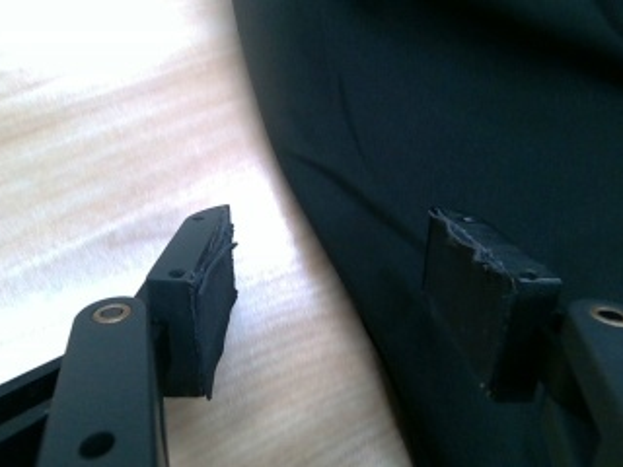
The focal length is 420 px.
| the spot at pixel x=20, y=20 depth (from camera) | 123 mm |
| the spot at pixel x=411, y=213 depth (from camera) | 125 mm |
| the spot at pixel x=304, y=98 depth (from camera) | 134 mm |
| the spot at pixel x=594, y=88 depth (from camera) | 190 mm |
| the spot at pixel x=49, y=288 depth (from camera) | 98 mm |
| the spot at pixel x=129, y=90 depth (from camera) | 125 mm |
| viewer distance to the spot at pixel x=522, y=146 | 164 mm |
